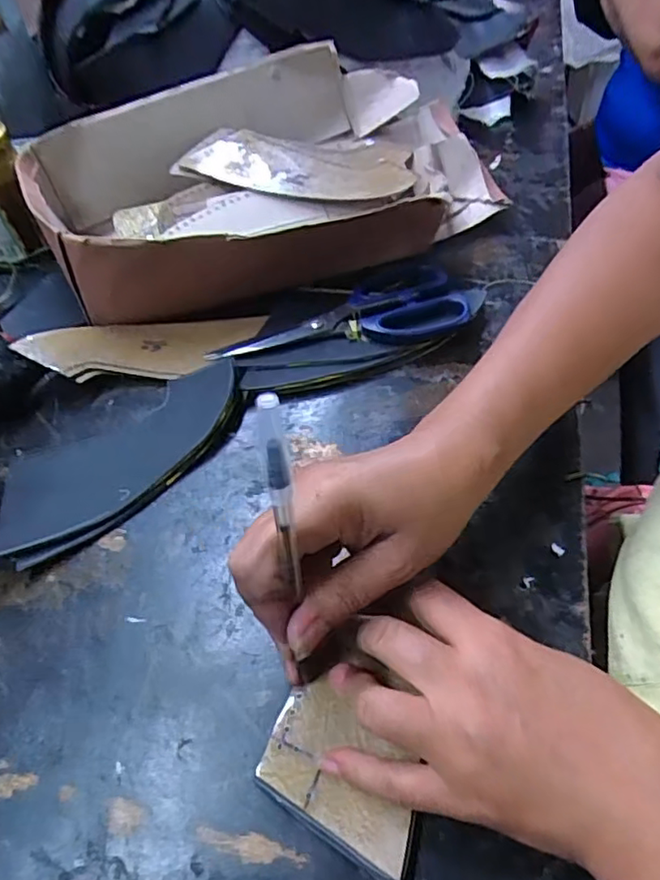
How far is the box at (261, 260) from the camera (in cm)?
49.7
